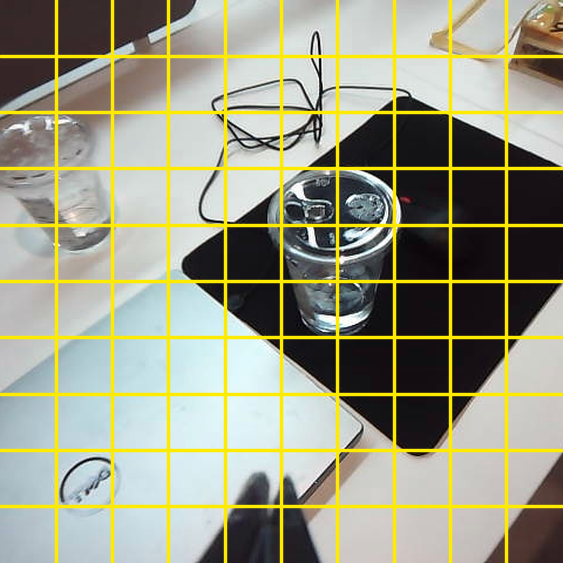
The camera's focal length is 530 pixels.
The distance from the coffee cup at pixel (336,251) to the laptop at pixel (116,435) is 0.211 m.
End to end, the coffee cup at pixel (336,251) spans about 0.131 m.
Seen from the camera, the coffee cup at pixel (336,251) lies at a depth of 0.359 m.
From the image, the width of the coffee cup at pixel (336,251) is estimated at 0.087 m.
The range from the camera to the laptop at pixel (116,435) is 0.392 m.
